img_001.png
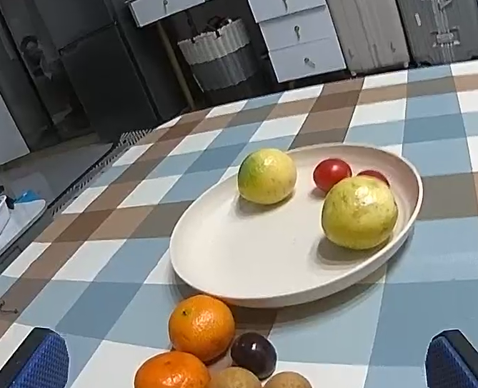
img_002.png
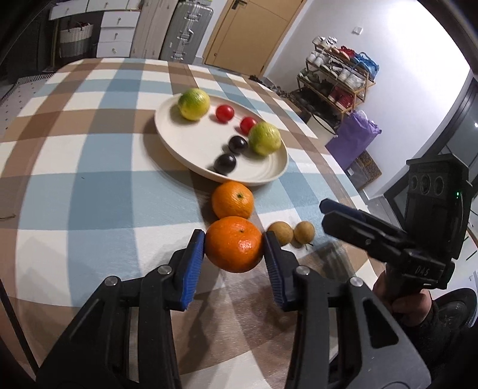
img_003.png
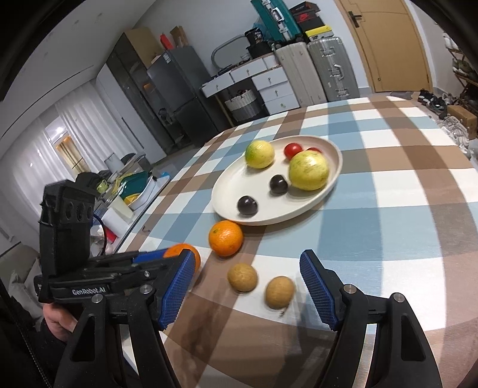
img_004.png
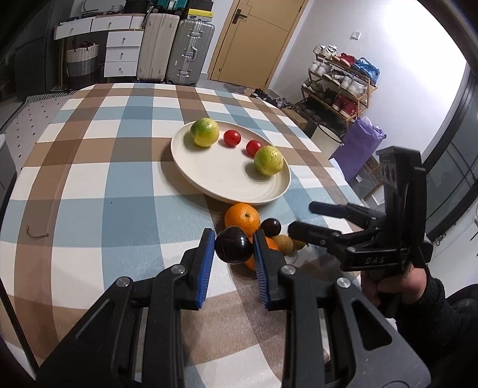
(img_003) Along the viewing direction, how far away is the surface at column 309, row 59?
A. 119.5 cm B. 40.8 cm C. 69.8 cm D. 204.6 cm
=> A
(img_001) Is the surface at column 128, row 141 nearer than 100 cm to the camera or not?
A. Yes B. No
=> B
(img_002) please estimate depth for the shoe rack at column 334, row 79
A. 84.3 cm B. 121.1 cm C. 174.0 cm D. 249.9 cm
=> B
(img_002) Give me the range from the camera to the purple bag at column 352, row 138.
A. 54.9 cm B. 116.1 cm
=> B
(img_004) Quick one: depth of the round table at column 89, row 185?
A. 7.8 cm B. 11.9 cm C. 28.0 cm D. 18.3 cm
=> D
